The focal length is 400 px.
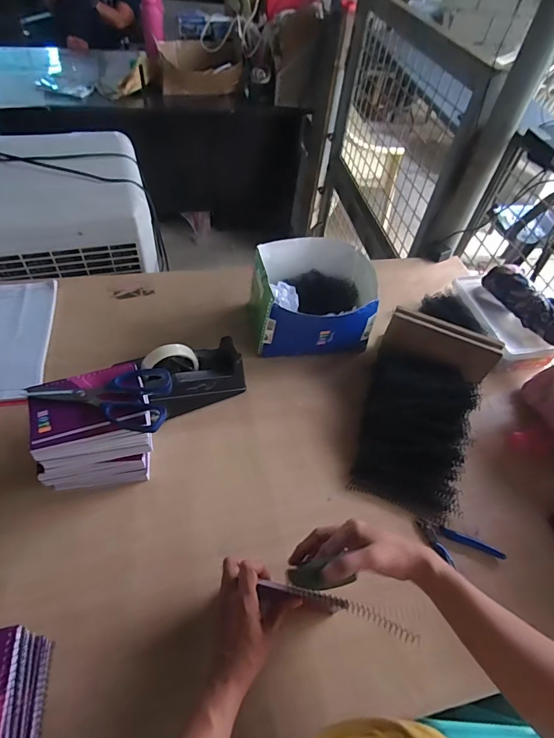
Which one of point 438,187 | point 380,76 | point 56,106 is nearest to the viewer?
point 438,187

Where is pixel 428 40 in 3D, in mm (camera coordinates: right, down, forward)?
(425, -923, 1135)

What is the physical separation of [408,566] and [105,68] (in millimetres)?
2710

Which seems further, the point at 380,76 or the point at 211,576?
the point at 380,76

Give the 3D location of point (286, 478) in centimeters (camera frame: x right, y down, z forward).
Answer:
(1.5, 17.4, 64.4)

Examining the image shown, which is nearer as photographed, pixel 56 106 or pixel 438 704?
pixel 438 704

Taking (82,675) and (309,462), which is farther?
(309,462)

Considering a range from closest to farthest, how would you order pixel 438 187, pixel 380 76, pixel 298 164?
pixel 438 187 < pixel 380 76 < pixel 298 164

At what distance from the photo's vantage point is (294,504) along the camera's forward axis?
0.62m

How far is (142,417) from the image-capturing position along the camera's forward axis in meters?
0.50

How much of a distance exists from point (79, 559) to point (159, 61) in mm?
2228

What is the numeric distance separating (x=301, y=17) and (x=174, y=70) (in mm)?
650

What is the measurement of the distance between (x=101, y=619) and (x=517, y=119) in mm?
1153

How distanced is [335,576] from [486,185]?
99.0cm

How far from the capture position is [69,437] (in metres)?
0.49

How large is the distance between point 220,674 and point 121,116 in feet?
8.25

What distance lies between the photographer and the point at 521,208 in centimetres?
93.1

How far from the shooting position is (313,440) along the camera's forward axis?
0.70 m

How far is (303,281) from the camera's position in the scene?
0.89 m

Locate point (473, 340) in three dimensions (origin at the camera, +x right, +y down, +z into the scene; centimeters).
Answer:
(35.5, -5.2, 73.1)

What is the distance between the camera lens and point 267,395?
0.74 meters

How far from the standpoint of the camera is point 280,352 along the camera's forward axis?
2.510 ft

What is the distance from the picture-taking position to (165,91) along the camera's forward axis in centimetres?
206.6
